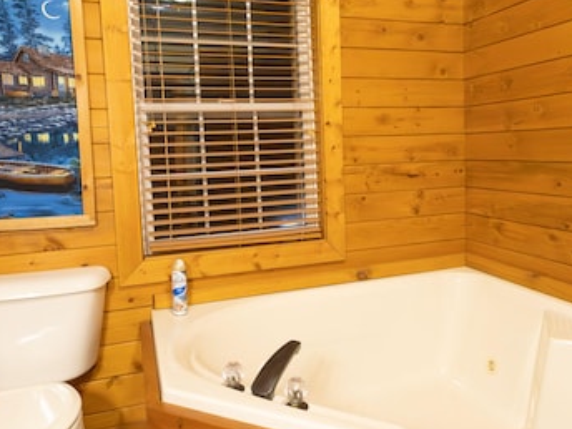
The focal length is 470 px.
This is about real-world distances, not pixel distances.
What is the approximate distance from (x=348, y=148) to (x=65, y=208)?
1.17 m

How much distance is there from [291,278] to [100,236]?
804mm

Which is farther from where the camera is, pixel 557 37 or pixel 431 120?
pixel 431 120

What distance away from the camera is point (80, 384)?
191 cm

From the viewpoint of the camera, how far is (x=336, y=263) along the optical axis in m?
2.14

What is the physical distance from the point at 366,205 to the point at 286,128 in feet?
1.66

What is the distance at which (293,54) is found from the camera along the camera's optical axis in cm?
203

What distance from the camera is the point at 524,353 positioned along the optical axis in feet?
5.87

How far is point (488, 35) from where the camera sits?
79.9 inches

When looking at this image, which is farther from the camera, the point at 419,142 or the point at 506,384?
the point at 419,142

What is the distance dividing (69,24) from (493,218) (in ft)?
6.37

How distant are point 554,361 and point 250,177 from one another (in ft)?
4.33

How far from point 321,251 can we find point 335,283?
0.16 m

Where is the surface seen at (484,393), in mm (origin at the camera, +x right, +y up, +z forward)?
(800, -712, 1898)

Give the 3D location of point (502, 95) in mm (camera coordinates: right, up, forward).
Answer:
(946, 521, 1979)

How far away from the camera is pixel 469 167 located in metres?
2.24

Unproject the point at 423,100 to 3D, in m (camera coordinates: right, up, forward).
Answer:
(0.65, 0.54, 2.16)

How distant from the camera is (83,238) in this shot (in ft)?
6.00

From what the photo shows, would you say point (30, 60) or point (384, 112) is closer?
point (30, 60)

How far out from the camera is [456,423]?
180 centimetres

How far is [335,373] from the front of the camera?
6.46 ft
